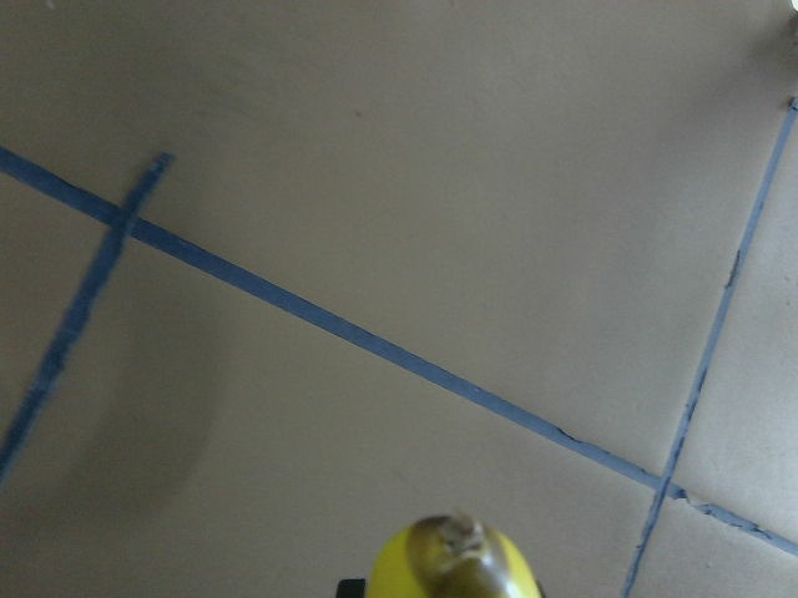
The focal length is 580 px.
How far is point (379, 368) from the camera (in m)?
0.333
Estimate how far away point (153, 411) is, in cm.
28.3
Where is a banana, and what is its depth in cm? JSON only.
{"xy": [447, 555], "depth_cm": 14.1}
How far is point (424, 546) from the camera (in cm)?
14.4
